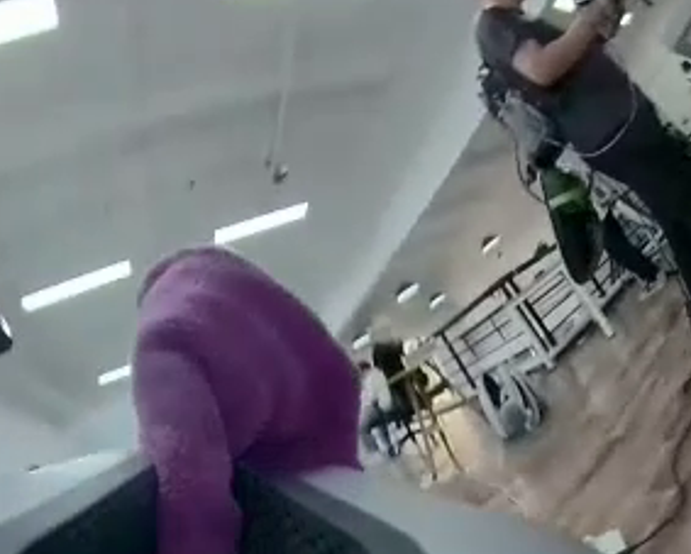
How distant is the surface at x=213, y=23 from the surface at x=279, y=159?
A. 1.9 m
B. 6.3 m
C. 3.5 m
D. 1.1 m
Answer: A
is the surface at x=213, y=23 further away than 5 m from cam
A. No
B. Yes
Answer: A
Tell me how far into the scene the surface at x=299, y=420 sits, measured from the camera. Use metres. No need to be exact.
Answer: 0.1 m.
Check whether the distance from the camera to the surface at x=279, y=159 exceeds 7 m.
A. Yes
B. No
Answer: B
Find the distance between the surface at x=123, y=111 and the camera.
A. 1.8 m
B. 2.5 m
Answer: B
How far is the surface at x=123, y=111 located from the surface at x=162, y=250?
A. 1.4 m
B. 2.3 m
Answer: B
